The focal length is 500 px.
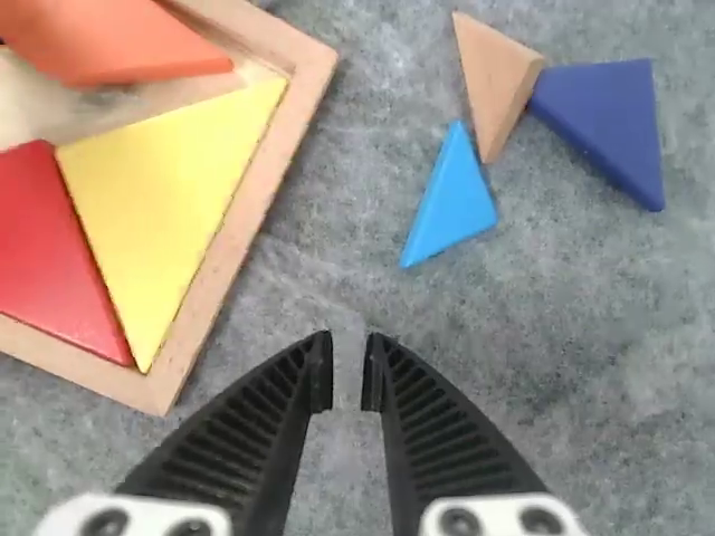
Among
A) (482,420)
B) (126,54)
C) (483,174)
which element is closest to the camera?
(482,420)

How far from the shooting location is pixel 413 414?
9.9 cm

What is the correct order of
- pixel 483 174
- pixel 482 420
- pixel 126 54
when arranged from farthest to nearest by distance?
pixel 483 174
pixel 126 54
pixel 482 420

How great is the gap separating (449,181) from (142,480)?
0.11 m

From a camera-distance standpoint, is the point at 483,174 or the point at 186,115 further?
the point at 483,174

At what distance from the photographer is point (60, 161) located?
0.471 ft

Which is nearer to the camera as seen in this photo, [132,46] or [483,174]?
[132,46]

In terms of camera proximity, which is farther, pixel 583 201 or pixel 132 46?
pixel 583 201

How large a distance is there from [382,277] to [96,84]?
0.333ft

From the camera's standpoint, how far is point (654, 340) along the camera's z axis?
173 millimetres

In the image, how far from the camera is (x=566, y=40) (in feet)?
0.55

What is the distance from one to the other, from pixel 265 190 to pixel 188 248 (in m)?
0.03

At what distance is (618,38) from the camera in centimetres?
17.0

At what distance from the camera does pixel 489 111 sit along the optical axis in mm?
159

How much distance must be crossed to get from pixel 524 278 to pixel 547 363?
0.03 m

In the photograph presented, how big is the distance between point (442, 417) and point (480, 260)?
7.8 centimetres

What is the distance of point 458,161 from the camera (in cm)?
15.5

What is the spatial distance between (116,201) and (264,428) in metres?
0.09

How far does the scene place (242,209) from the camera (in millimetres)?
150

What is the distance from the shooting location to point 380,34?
0.16m

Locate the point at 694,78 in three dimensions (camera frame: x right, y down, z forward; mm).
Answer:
(112, -65, 173)

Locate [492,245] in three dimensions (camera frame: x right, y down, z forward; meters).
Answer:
(0.041, -0.008, 0.167)

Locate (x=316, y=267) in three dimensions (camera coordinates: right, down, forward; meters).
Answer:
(-0.017, 0.000, 0.160)
